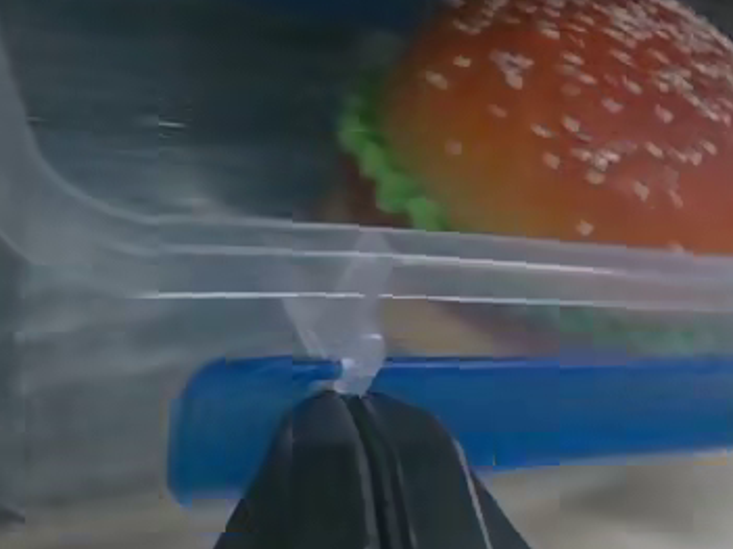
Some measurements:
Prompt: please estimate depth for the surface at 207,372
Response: Approximately 9.5 cm

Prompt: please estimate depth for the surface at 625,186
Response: Approximately 16.9 cm

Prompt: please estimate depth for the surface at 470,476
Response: Approximately 7.5 cm

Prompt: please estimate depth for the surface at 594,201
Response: Approximately 16.8 cm

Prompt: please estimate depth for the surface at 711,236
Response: Approximately 17.4 cm

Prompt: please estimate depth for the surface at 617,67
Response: Approximately 17.8 cm

